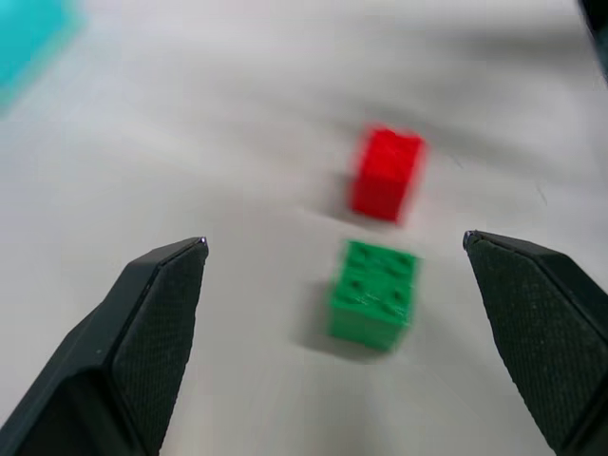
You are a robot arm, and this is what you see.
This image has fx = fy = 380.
| closest between point (342, 356) and point (367, 182) | Point (342, 356). |
| estimated 3D distance, point (414, 150) to point (342, 356) | 10.0cm. |
| d(point (361, 356), point (331, 218)) | 7.5cm. |
| viewer distance to point (414, 150) | 17.8cm. |
| closer to camera (point (361, 356) vs point (331, 218)) | Point (361, 356). |
| point (357, 213) depth (from camera) | 20.3cm. |
| point (117, 322) camera range | 6.2cm. |
| Distance (point (367, 182), point (357, 213)) | 2.5cm. |
